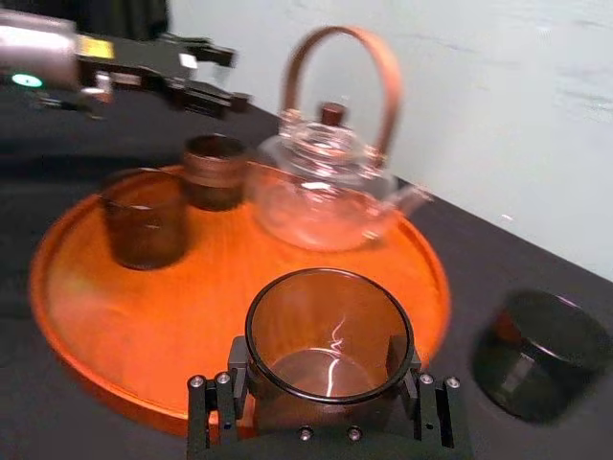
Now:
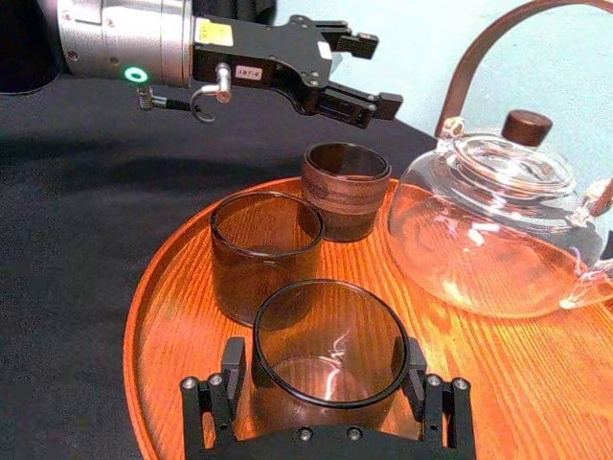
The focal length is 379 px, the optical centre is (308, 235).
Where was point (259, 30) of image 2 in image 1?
[133, 45]
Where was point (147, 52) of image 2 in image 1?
[36, 62]
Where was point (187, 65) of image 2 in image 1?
[72, 73]
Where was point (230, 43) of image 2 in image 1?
[109, 56]
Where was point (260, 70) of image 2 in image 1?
[136, 76]
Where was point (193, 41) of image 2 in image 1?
[77, 54]
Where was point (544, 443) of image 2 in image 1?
hidden
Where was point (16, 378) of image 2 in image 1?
out of view
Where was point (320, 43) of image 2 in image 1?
[183, 55]
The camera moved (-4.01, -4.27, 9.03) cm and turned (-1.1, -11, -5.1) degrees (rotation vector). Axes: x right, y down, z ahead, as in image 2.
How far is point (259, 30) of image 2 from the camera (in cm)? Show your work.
Match in image 1: (133, 45)
Lens distortion: small
Corrected for the turn = (133, 45) rotated by (1.1, 11, 5.1) degrees = (230, 37)
Parallax in x = 230 - 259 = -29 px
Pixels from centre = 230 - 308 = -78 px
Depth = (focal length * move right - pixels from centre * move ahead) / parallax = (379 * (-4.01) - (-78) * 9.03) / (-29) = (-1519.79 - (-704.34)) / (-29) = -815.45 / (-29) = 28.1 cm
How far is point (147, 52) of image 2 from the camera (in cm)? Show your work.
Match in image 1: (36, 62)
Lens distortion: small
Corrected for the turn = (36, 62) rotated by (1.1, 11, 5.1) degrees = (147, 53)
Parallax in y = 53 - 52 = 1 px, too small to triangulate
Depth by eye: about 25.1 cm
